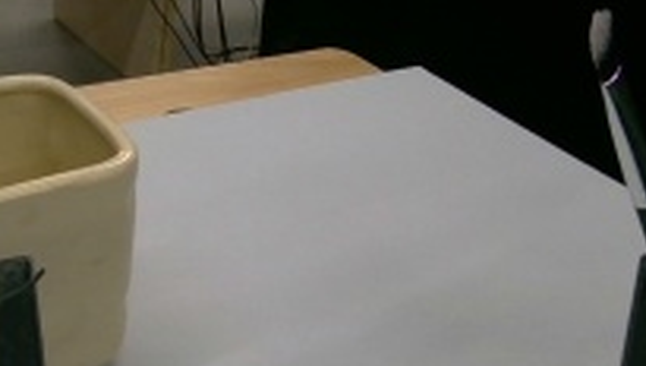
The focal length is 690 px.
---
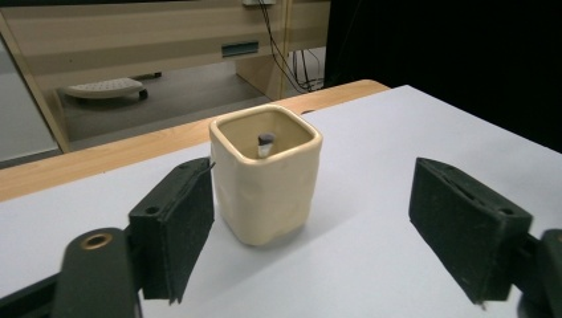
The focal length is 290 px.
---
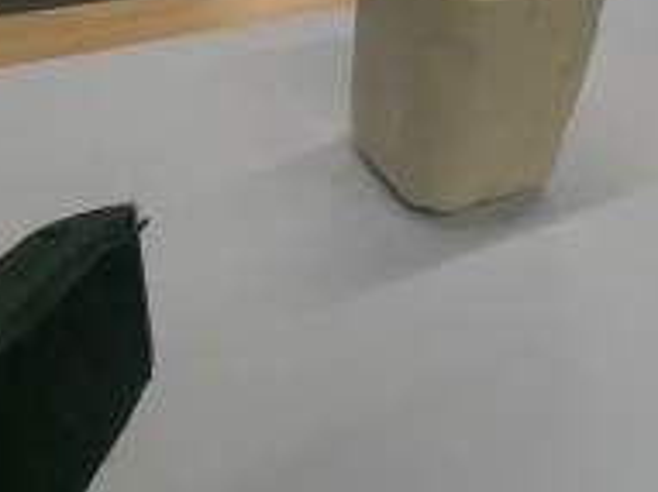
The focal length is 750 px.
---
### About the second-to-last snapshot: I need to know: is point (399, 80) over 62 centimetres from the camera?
yes

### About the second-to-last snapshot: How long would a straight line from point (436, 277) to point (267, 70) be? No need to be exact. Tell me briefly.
Estimated: 171 centimetres.

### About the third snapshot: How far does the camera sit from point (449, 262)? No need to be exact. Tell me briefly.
31 centimetres, roughly.

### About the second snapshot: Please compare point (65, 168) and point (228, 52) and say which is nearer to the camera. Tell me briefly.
Point (65, 168), I think.

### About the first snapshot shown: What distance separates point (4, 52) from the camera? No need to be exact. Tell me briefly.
The camera is 184 centimetres from point (4, 52).

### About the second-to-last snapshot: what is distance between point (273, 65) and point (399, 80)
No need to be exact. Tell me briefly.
Roughly 72 centimetres.

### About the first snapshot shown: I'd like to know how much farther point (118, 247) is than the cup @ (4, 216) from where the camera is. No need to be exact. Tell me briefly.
About 4 centimetres further away.

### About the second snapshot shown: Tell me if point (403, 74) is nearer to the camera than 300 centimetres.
yes

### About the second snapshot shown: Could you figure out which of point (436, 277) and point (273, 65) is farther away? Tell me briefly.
The farther one is point (273, 65).

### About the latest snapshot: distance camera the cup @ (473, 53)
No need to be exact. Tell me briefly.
About 26 centimetres.

